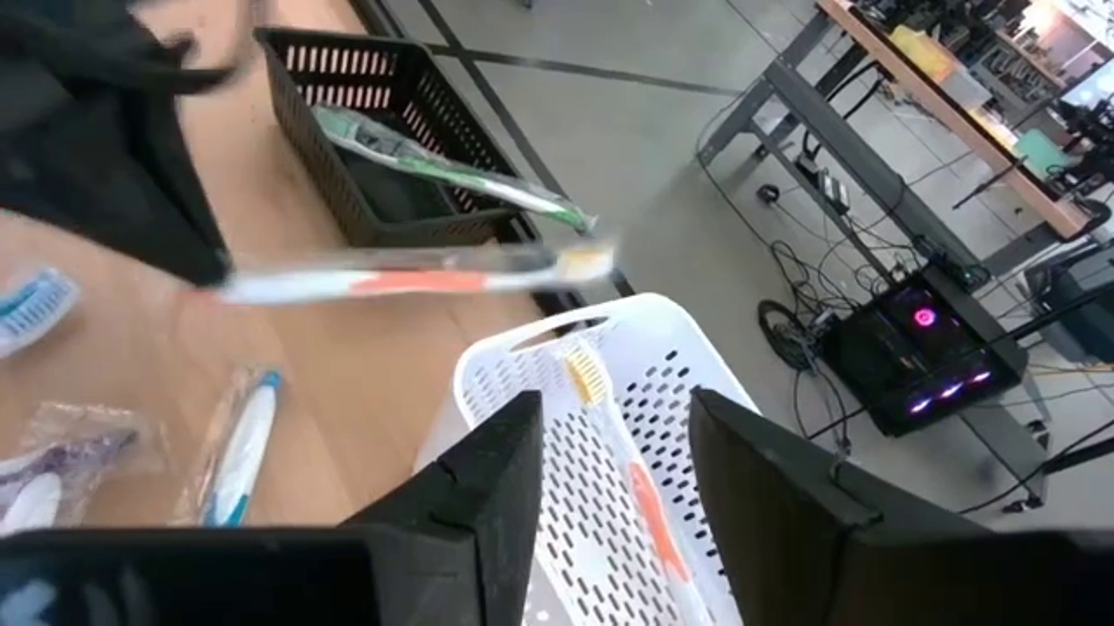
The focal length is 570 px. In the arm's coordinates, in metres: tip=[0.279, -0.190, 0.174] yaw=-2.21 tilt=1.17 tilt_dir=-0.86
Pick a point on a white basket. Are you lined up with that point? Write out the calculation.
White basket: at (592, 418)
Spot straight below the gripper: below the image
Offset right in the image ~ 0.067 m
Offset up in the image ~ 0.089 m
Image right, in the arm's axes = (cos(yaw), sin(yaw)) = (cos(-2.21), sin(-2.21)) = (-0.597, -0.803)
Image up, in the arm's axes = (-sin(yaw), cos(yaw)) = (0.803, -0.597)
Move = offset right * image right + offset up * image up = 0.067 * (-0.597, -0.803) + 0.089 * (0.803, -0.597) = (0.031, -0.107) m
Goal = tip + move = (0.279, -0.190) + (0.031, -0.107) = (0.310, -0.297) m
Length of the move = sqrt(0.031**2 + (-0.107)**2) = 0.111 m
Lined up (within 0.02 m)? 0.111 >= 0.02, so no
